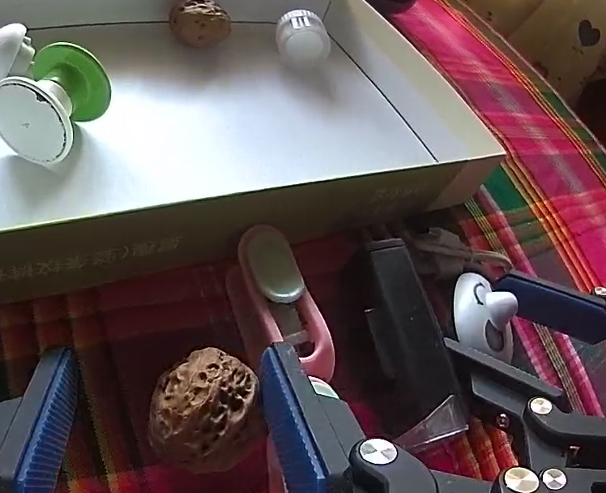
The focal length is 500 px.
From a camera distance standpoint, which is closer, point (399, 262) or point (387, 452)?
point (387, 452)

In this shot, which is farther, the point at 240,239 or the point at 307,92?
the point at 307,92

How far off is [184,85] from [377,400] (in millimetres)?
151

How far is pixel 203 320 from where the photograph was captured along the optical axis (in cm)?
14.8

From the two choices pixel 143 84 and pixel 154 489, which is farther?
pixel 143 84

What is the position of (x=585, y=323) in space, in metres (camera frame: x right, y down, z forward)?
(0.117, 0.031, 0.178)

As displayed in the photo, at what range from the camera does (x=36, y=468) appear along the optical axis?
2.78 inches

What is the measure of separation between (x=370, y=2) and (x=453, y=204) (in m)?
0.18

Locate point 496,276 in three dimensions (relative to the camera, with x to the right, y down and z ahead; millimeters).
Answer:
(88, 14, 213)

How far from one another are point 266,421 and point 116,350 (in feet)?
0.16

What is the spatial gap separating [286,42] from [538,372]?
192mm

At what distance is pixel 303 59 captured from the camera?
240mm

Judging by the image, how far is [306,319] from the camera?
0.457ft

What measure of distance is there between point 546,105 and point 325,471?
0.42m

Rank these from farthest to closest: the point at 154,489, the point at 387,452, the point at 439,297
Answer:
1. the point at 439,297
2. the point at 154,489
3. the point at 387,452

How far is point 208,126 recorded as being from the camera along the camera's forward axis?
0.20 meters

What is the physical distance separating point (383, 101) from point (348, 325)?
0.14 m

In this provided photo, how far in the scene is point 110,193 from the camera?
0.519 ft

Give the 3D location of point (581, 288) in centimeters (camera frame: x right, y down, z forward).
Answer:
(16.0, 2.4, 25.1)

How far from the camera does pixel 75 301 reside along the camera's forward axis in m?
0.13

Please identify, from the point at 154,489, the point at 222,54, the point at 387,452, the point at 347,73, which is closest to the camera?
the point at 387,452

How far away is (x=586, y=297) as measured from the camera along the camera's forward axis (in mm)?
178

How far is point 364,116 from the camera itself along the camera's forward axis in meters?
0.25
